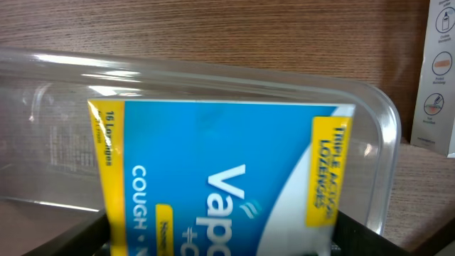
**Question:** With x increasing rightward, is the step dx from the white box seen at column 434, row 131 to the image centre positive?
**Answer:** no

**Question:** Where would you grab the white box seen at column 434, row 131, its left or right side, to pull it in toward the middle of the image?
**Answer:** left

